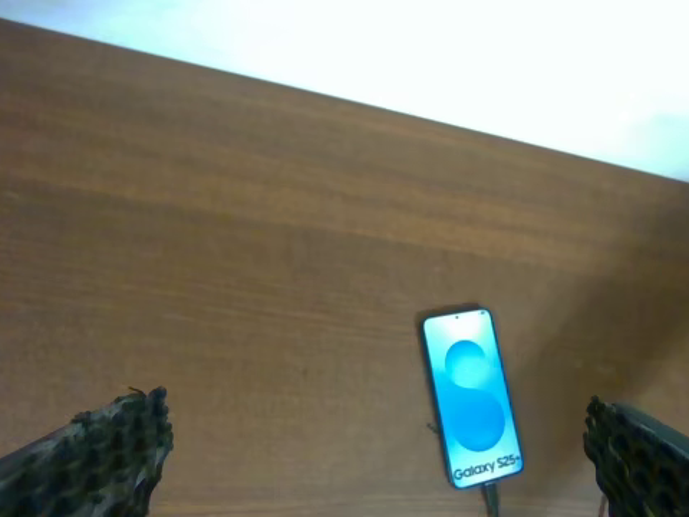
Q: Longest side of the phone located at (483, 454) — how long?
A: Approximately 6.2 inches
